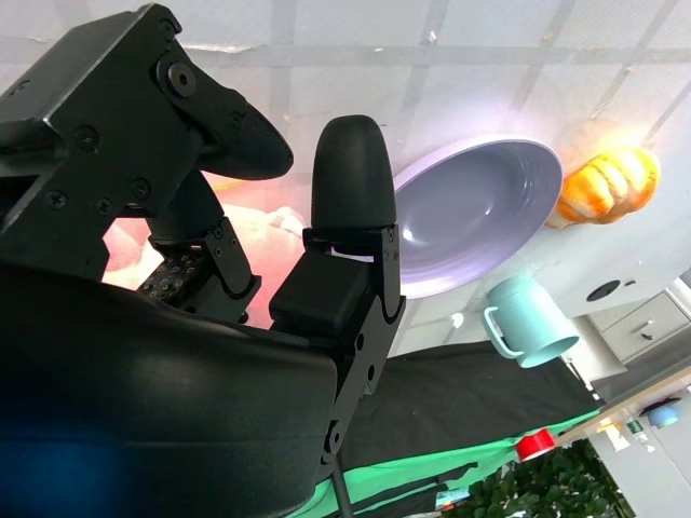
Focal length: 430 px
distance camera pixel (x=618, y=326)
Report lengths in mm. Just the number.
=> 1954
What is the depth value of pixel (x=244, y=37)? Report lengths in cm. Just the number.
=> 21.0
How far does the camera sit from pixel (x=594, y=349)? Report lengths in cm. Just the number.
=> 200.9
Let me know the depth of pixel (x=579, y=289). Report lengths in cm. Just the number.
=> 65.7
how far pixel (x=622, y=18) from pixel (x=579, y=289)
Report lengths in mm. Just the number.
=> 463
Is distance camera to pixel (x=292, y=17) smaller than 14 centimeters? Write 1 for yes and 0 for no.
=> 0
